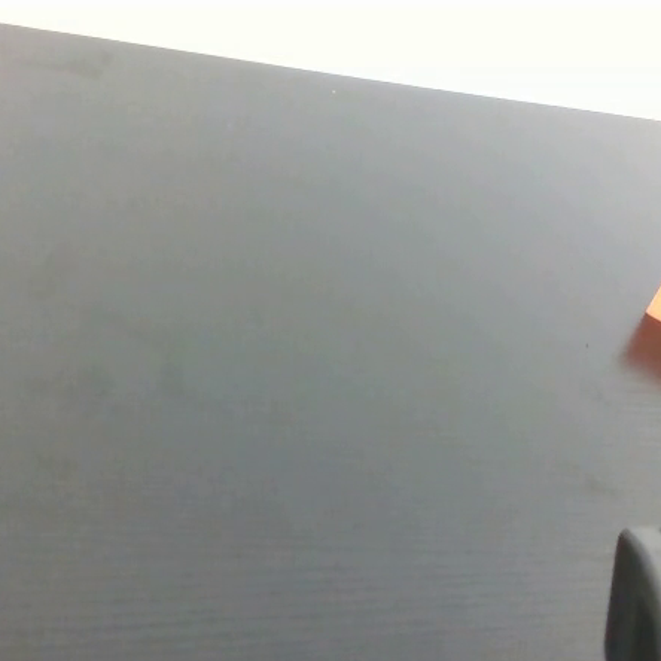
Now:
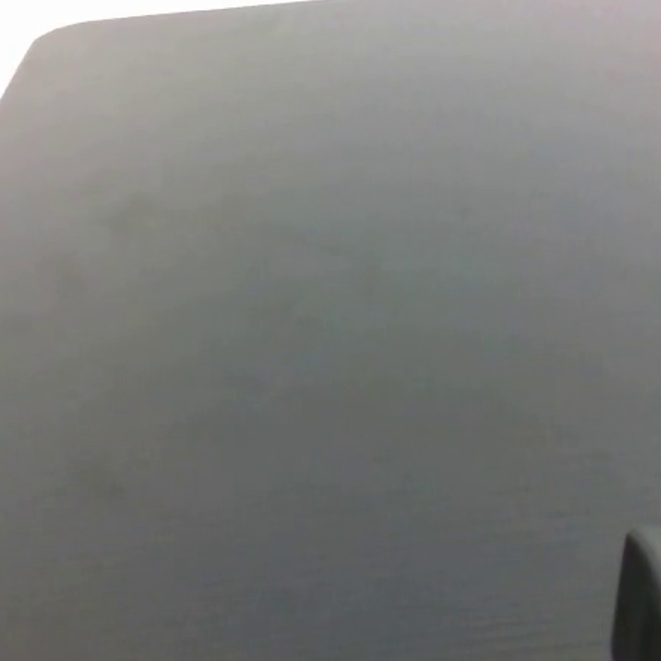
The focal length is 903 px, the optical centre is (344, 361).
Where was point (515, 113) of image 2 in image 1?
[320, 237]
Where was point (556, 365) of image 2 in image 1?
[323, 498]
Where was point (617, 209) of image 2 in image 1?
[387, 355]
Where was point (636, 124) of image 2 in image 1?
[413, 271]
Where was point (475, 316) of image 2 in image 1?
[266, 441]
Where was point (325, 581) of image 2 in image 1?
out of view
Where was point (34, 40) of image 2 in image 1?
out of view
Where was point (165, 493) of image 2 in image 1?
out of view
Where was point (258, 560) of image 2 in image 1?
[68, 655]
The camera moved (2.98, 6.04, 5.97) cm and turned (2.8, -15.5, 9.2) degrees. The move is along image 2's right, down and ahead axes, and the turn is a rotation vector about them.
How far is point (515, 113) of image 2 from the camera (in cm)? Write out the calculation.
In image 1: (320, 237)
Lens distortion: small
Corrected for the turn = (320, 237) rotated by (-2.8, 15.5, -9.2) degrees = (550, 265)
Parallax in y = 265 - 113 = 152 px
Pixels from centre = 265 - 361 = -96 px
Depth = (focal length * move down - pixels from centre * move ahead) / parallax = (903 * 6.04 - (-96) * 5.97) / 152 = (5454.12 - (-573.12)) / 152 = 6027.24 / 152 = 39.7 cm
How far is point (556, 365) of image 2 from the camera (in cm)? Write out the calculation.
In image 1: (323, 498)
Lens distortion: small
Corrected for the turn = (323, 498) rotated by (-2.8, 15.5, -9.2) degrees = (599, 531)
Parallax in y = 531 - 365 = 166 px
Pixels from centre = 531 - 361 = 170 px
Depth = (focal length * move down - pixels from centre * move ahead) / parallax = (903 * 6.04 - 170 * 5.97) / 166 = (5454.12 - 1014.9) / 166 = 4439.22 / 166 = 26.7 cm
